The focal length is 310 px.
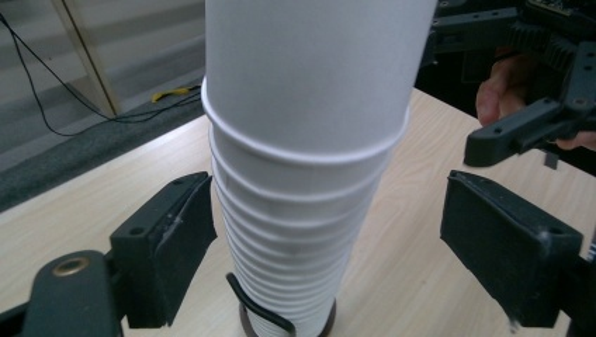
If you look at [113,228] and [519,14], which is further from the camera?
[113,228]

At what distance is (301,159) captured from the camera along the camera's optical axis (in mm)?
112

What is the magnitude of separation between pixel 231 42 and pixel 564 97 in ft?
0.497

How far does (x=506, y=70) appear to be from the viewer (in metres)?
0.204

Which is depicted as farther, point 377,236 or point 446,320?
point 377,236

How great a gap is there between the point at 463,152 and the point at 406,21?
53.6 centimetres

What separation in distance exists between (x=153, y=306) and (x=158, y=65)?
5.823ft

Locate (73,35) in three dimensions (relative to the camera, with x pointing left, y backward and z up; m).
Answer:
(0.886, -1.194, 0.526)

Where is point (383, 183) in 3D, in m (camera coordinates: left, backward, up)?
(-0.135, -0.485, -0.023)

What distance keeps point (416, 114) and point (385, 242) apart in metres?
0.318

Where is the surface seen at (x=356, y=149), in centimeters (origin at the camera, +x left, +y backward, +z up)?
(-2.2, -11.6, 0.7)

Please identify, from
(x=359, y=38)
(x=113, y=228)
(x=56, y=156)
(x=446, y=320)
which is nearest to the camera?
(x=359, y=38)

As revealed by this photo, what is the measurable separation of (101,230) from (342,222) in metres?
0.372

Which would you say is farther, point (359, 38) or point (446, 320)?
point (446, 320)

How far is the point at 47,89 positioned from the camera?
1.216 m

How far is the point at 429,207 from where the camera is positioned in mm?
462

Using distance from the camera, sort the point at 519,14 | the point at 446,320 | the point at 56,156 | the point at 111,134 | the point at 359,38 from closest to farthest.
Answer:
the point at 359,38
the point at 519,14
the point at 446,320
the point at 56,156
the point at 111,134

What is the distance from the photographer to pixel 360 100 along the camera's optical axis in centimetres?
10.2

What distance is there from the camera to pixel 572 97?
137 mm

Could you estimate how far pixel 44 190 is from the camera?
117.8cm

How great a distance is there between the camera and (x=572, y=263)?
6.1cm

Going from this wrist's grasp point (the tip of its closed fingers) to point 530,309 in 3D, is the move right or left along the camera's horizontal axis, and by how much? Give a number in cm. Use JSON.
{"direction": "right", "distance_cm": 4.0}

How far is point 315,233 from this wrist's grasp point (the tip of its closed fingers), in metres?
0.043

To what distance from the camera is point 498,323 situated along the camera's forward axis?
1.160 feet

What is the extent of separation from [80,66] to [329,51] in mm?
1551

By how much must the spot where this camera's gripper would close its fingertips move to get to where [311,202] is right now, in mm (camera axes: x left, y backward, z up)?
(4, -17, -7)

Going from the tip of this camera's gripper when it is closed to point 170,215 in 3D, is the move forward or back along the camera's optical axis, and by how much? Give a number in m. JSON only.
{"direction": "back", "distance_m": 0.037}
